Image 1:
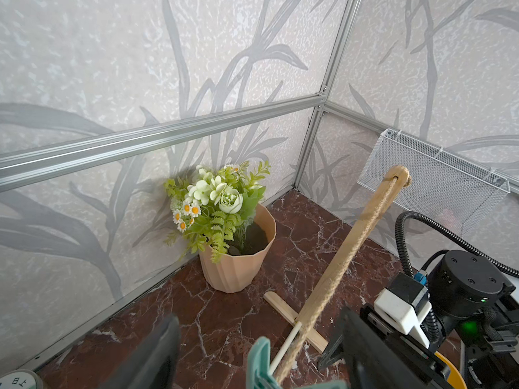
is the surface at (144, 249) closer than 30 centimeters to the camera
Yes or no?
no
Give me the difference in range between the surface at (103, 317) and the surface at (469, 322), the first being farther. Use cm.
23.1
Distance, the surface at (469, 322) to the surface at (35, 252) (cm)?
65.5
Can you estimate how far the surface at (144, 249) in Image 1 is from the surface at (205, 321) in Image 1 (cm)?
22.4
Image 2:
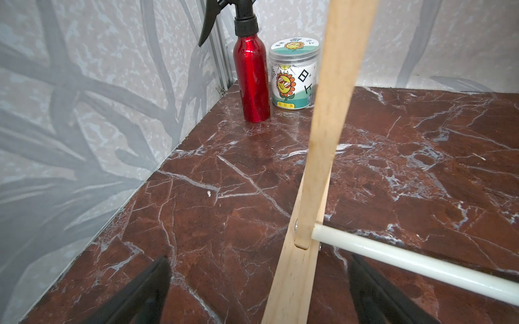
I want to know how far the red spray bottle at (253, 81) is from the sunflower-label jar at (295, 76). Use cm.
6.9
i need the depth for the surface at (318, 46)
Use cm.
28.2
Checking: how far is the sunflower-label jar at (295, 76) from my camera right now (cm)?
28.6
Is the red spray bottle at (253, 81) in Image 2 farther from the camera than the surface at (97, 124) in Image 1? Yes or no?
no
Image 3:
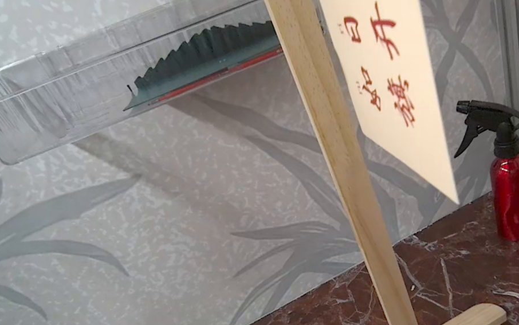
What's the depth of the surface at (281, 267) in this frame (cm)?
63.5
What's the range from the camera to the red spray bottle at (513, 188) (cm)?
43.9
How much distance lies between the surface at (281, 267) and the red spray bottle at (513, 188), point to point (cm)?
37.0
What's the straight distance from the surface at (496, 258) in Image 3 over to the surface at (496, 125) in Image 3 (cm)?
16.6
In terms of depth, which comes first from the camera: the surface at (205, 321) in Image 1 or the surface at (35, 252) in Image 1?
surface at (35, 252) in Image 1
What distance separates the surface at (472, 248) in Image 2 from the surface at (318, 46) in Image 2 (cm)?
28.3
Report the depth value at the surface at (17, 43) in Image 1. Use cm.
25.5
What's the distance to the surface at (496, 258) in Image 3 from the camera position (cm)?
45.4
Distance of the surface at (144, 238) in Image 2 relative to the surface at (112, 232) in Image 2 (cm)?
4.4
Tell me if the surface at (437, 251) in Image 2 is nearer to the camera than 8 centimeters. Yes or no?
no
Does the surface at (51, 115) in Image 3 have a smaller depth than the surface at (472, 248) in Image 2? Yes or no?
no
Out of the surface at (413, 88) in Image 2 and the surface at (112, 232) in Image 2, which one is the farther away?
surface at (413, 88) in Image 2
